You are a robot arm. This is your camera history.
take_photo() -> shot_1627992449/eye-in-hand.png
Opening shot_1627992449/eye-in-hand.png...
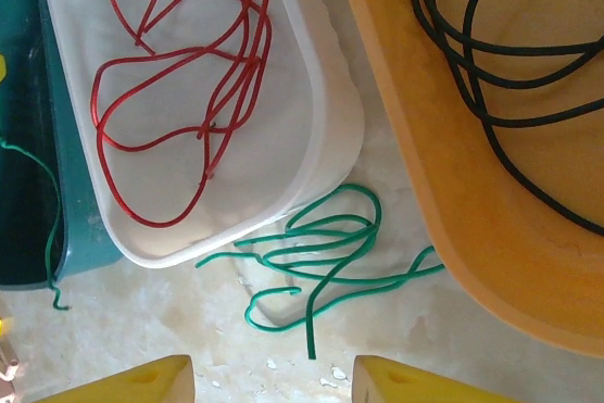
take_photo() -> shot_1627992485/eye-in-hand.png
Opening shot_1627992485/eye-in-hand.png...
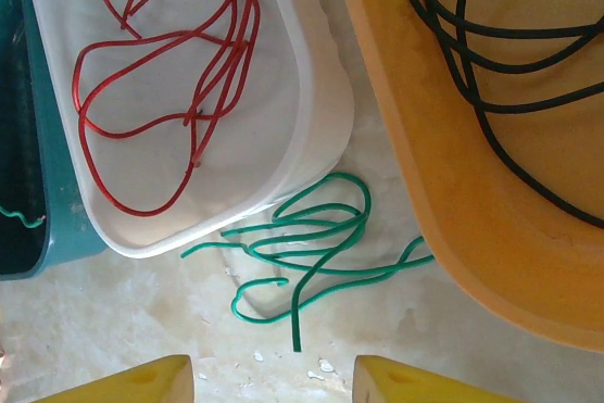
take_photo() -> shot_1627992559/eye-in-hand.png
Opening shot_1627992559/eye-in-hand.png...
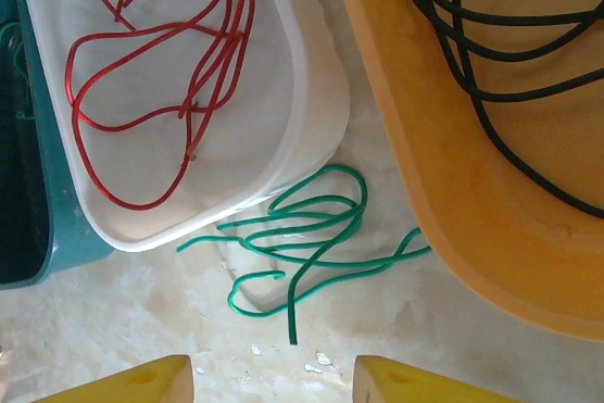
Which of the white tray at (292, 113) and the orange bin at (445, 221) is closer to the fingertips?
The orange bin, it's closer.
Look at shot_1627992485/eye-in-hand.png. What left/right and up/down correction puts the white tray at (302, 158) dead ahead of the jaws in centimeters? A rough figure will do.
I'd say 1 cm to the right and 2 cm up.
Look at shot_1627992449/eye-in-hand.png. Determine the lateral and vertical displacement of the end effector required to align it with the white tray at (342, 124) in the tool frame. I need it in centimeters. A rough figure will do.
Roughly 3 cm to the right and 3 cm up.
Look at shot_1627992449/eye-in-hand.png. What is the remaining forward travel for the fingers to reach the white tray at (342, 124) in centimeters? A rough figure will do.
The white tray at (342, 124) is 11 cm ahead.
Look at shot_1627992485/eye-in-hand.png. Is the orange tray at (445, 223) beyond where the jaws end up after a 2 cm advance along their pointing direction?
Yep.
